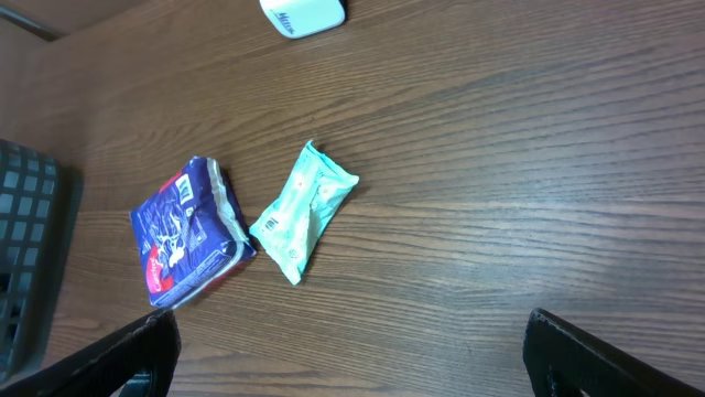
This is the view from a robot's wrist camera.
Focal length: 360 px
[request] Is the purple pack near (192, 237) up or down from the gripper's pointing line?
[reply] In the gripper's frame, pointing straight at the purple pack near (192, 237) requires the gripper to move down.
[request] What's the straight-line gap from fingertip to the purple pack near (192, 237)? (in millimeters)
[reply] Looks like 326 millimeters.
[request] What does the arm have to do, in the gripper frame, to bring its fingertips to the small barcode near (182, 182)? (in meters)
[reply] The TCP reaches the small barcode near (182, 182) after a tool-frame translation of 0.19 meters to the left, 0.08 meters down and 0.29 meters forward.
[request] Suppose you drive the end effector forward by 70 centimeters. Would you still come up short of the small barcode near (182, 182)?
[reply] no
